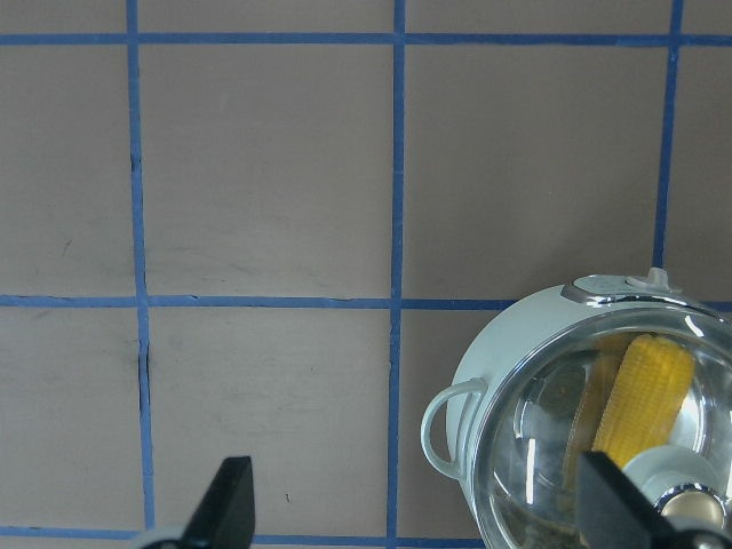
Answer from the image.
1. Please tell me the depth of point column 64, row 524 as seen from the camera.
20.7 inches.
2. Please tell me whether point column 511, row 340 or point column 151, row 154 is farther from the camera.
Point column 151, row 154.
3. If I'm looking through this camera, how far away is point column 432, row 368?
19.7 inches.
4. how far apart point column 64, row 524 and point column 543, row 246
21.4 inches.
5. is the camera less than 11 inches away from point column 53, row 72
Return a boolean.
False
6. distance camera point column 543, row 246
19.2 inches.
